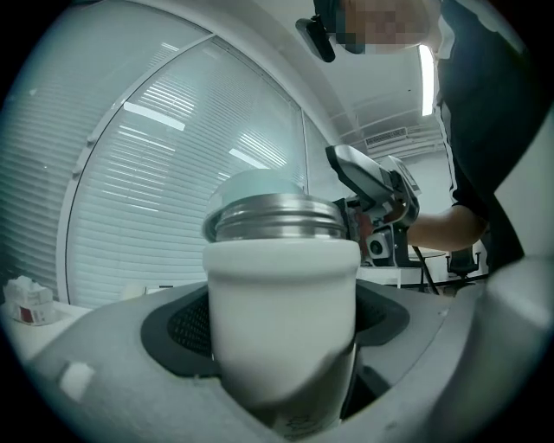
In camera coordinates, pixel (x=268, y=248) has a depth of 0.075 metres.
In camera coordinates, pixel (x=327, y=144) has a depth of 1.594 metres.
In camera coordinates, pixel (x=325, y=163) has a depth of 1.349 metres.
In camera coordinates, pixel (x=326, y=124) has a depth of 1.751 metres.
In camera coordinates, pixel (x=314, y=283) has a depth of 0.076 metres.
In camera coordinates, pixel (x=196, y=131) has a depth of 0.393 metres.
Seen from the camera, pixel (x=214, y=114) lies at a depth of 0.447 metres.
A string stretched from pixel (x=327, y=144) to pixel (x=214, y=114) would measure 1.608 metres.
